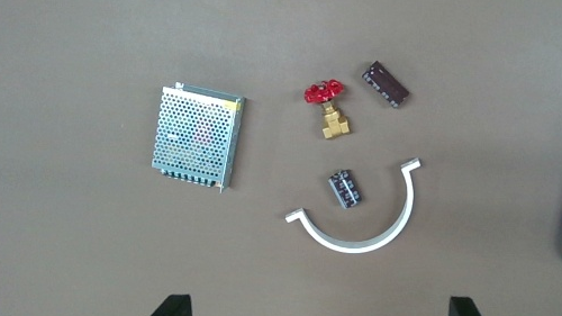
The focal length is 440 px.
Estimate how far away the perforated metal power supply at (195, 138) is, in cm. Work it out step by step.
Real size ≈ 12.4 cm
Endpoints: (188, 180), (205, 89)
Apparent size = √((205 - 188)² + (180 - 89)²) = 93 px
Depth = focal length · real size / apparent size = 440 · 12.4 / 93 = 58.7 cm
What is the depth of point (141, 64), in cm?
59.6
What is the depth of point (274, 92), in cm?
59.6
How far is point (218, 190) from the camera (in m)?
0.620
